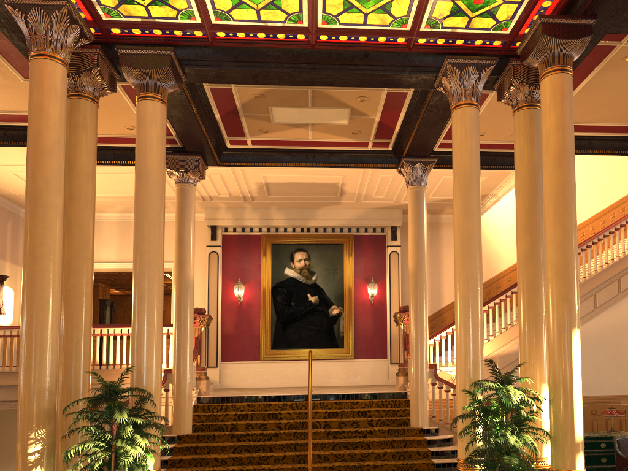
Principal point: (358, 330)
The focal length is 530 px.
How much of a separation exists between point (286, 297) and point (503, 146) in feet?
22.6

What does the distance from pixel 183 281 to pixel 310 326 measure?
542 centimetres

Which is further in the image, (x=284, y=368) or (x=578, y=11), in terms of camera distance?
(x=284, y=368)

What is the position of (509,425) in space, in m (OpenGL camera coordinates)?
(1.71, -1.04, -5.87)

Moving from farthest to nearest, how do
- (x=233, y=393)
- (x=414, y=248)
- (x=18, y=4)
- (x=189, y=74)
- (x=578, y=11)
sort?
(x=233, y=393) > (x=414, y=248) > (x=189, y=74) > (x=578, y=11) > (x=18, y=4)

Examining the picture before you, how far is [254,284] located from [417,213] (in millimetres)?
6070

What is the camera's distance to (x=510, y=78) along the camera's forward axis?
6.77 metres

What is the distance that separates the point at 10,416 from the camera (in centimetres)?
1341

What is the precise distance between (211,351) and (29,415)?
887cm

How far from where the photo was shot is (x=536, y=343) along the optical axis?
662 centimetres

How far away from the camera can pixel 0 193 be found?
41.6 ft

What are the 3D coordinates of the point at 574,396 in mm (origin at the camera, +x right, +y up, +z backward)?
(2369, -713, -5761)

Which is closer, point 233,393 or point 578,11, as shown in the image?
point 578,11

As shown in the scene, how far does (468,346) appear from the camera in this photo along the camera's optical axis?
21.5 ft

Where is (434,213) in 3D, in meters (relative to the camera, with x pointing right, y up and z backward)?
(2.18, 3.30, -15.08)

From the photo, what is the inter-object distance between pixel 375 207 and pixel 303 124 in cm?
547

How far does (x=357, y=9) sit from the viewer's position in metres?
6.14

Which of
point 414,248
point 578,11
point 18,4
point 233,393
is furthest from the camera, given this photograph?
point 233,393

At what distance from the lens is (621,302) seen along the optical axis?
1158cm

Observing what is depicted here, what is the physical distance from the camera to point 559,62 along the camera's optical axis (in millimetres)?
5993

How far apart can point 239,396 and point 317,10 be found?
686 centimetres

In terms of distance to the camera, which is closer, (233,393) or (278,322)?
(233,393)

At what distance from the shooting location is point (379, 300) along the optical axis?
14.7 metres
